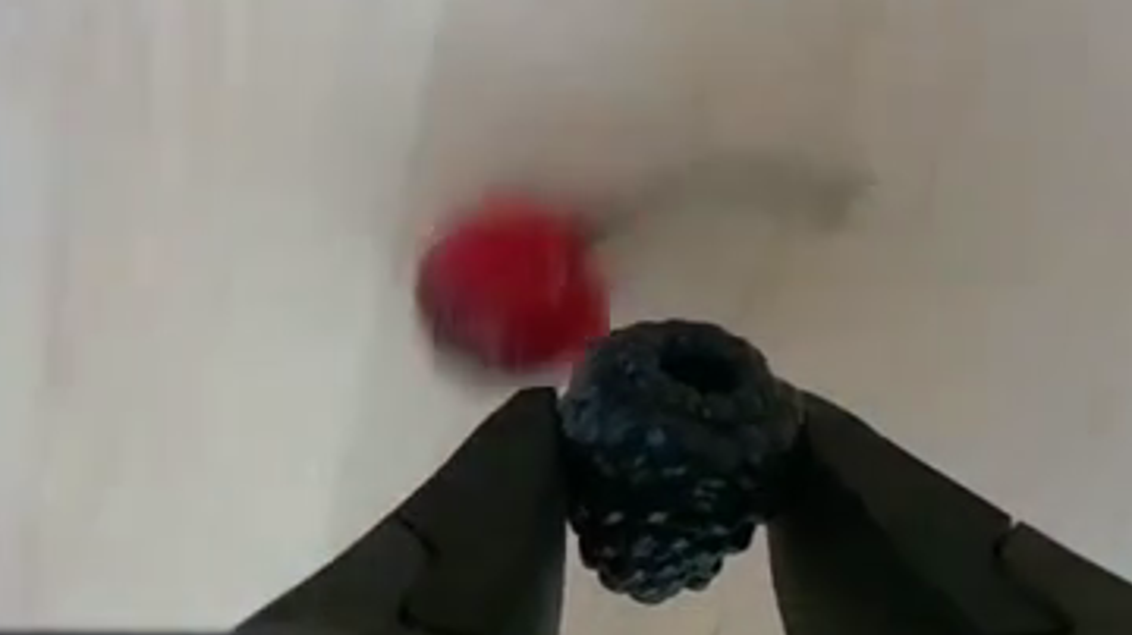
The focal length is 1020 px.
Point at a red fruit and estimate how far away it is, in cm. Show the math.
Location: (510, 284)
Endpoints: (423, 316), (593, 259)
Size in the image = sqrt((593 - 423)^2 + (316 - 259)^2) = 179 px
Actual size: about 2.4 cm
Depth = focal length * actual size / size in the image = 1020 * 2.4 / 179 = 13.7 cm
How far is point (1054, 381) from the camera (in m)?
0.132
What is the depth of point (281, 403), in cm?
14.7
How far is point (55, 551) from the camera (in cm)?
15.9
